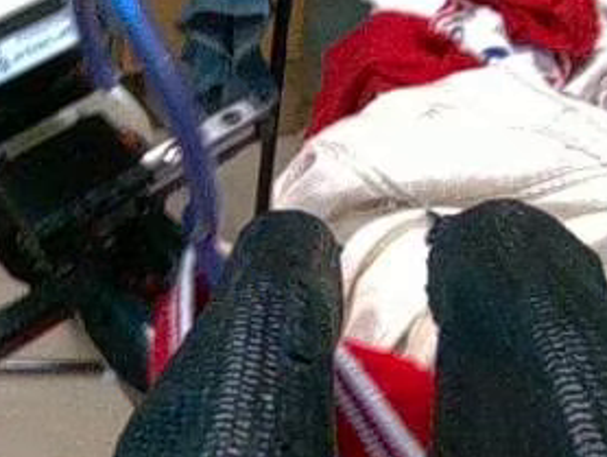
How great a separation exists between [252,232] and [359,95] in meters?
0.734

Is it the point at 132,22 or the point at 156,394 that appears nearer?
the point at 156,394

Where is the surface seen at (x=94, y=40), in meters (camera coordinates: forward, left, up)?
(0.218, 0.052, 0.047)

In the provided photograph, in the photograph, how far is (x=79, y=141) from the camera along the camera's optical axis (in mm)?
256

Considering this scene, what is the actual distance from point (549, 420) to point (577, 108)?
62.2 cm

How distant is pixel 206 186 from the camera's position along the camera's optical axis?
0.564 ft

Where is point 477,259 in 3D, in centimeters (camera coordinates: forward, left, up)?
(8.4, -1.6, -0.3)

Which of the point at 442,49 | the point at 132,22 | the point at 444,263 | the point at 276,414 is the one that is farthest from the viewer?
the point at 442,49

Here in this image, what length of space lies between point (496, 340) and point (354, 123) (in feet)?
1.590

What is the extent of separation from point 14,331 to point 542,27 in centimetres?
62.5

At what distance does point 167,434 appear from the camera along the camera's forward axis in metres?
0.065

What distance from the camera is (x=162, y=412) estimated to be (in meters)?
0.067

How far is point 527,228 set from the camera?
87 mm

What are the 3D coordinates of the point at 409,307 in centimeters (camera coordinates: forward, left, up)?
(42.8, -5.0, -3.7)

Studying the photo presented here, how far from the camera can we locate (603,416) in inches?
2.48

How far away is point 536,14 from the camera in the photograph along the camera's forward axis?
76.7cm

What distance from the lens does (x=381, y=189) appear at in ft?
1.686

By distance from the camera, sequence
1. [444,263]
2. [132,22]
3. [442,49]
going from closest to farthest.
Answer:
[444,263] < [132,22] < [442,49]

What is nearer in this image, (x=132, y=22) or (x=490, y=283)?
(x=490, y=283)

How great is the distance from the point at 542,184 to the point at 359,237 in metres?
0.116

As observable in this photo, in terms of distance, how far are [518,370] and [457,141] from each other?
477 millimetres

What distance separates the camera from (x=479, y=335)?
78 mm
